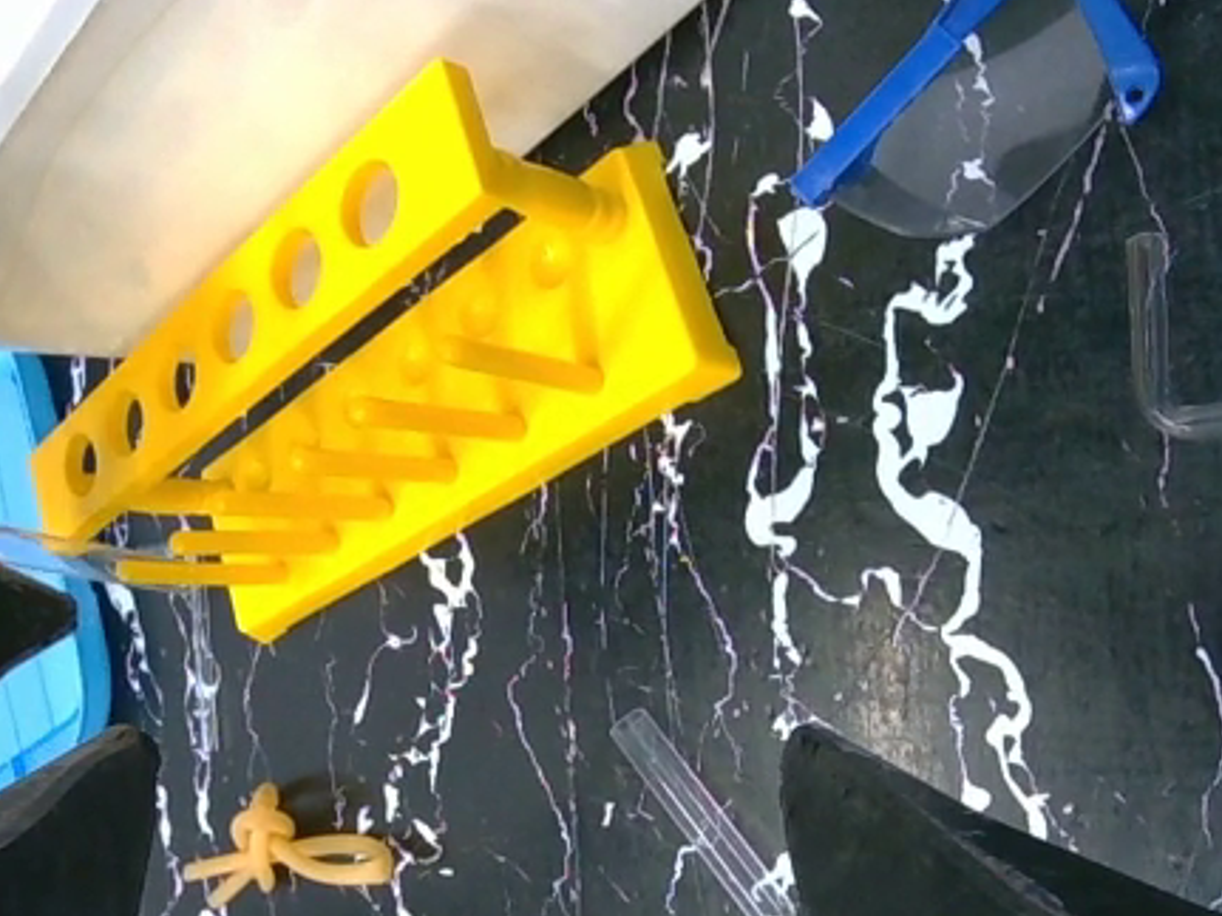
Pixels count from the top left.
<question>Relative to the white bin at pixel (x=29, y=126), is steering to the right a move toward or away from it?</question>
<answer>Away from</answer>
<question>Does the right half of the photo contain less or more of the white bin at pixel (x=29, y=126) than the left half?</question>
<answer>Less</answer>
